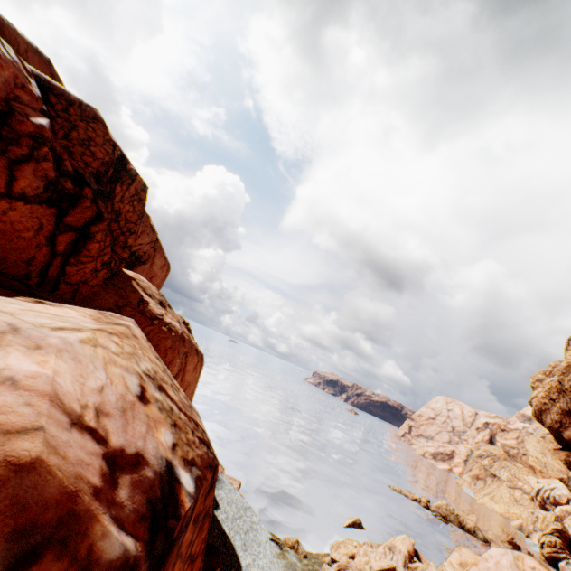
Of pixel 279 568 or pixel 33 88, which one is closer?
pixel 33 88

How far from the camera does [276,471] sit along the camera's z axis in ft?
145

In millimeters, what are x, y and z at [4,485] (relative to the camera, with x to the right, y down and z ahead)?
(-2462, 1751, 2533)

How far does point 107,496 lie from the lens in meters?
3.35

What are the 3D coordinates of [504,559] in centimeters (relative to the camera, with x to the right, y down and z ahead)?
(1478, 1852, 1947)

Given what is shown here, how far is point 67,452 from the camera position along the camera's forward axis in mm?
3202

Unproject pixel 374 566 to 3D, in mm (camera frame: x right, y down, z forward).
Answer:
(6976, 22042, 22672)

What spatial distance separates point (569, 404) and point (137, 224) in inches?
2298

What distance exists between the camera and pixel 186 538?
16.7 feet

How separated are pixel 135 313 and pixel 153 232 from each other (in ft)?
58.0

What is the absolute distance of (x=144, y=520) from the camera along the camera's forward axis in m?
3.61

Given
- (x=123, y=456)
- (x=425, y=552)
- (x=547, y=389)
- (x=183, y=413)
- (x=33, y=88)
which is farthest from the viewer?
(x=547, y=389)

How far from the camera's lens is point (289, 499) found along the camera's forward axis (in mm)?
37451

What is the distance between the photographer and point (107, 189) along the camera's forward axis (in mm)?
13485

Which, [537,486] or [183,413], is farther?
[537,486]

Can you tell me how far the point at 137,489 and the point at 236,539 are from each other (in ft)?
89.9

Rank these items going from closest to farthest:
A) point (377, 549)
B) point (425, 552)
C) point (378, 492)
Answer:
point (377, 549) → point (425, 552) → point (378, 492)

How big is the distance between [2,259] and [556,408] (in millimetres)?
62169

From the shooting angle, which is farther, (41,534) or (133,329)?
(133,329)

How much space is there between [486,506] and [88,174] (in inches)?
4353

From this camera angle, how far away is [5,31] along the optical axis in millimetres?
19606

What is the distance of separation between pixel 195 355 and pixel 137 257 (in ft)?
40.1

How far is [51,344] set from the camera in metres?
4.46
